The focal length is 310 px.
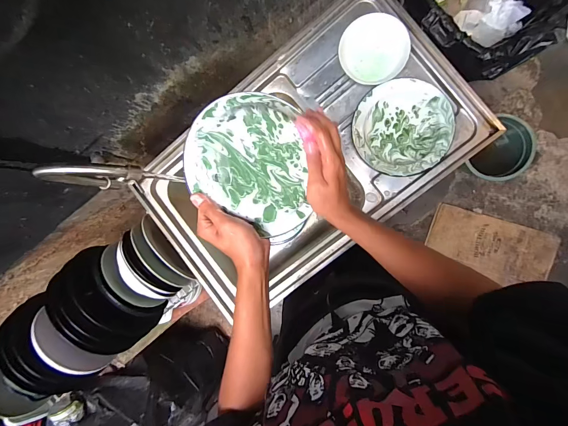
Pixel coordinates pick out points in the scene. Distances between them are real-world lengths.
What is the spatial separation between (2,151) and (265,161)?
0.474 metres

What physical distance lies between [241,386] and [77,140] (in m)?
0.571

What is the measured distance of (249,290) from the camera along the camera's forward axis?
0.425 metres

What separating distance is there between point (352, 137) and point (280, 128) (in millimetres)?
316

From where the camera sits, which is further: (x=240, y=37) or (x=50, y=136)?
(x=240, y=37)

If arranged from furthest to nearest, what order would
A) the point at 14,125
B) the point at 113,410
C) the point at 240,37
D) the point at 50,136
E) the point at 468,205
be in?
the point at 468,205 → the point at 113,410 → the point at 240,37 → the point at 50,136 → the point at 14,125

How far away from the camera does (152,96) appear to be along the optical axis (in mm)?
672

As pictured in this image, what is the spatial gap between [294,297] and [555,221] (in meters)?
1.292

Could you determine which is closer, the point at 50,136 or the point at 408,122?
the point at 50,136

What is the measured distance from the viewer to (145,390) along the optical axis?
1.110 m

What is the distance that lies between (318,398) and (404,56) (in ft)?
2.183

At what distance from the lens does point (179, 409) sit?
46.28 inches

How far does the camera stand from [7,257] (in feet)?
2.752

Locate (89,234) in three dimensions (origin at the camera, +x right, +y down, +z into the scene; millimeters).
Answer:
(-666, 74, 1062)

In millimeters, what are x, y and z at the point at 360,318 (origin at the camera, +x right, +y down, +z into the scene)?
(108, 150, 439)

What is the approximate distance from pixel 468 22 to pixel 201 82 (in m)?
0.906

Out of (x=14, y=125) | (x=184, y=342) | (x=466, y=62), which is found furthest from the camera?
(x=184, y=342)

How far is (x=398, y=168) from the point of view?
27.56 inches

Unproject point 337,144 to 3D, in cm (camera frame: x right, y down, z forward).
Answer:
(7.6, -9.8, 44.5)

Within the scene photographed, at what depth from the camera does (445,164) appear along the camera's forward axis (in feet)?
2.289

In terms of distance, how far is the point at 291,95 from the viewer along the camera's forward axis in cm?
76.4

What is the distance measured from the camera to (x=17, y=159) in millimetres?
574

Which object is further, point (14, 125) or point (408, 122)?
point (408, 122)
